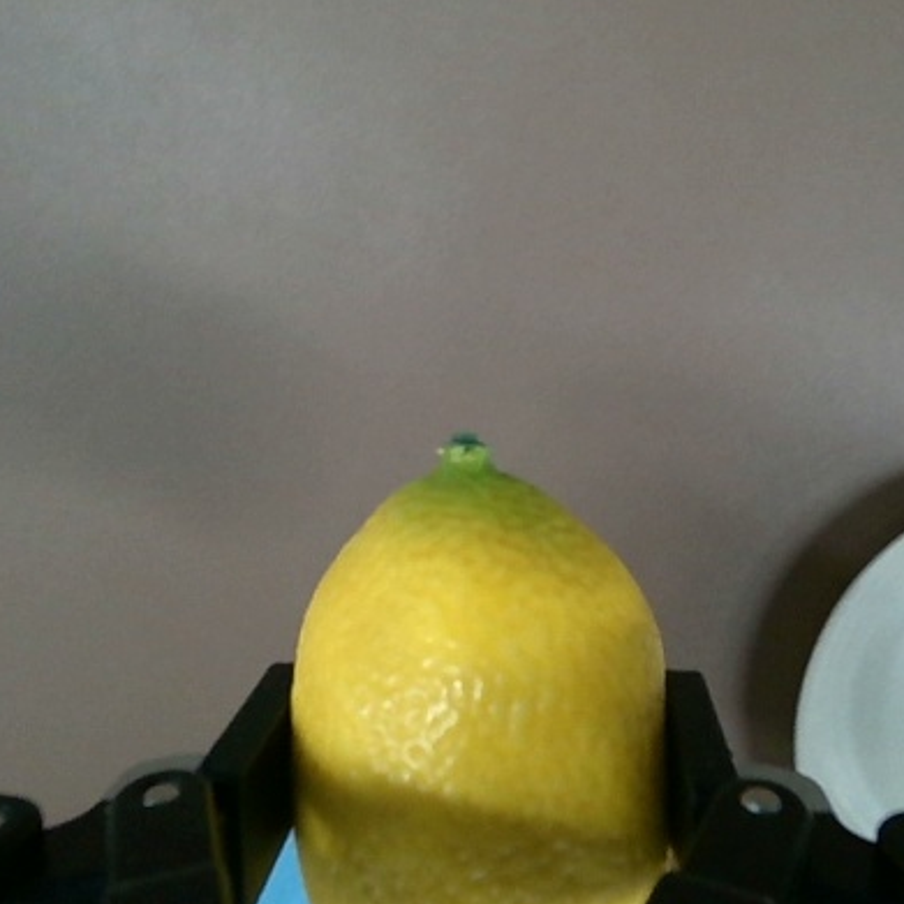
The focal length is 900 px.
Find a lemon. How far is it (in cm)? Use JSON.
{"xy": [479, 673], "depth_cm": 12.9}
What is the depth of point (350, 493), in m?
0.34
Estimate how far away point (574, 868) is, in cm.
12.5
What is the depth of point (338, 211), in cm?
32.4
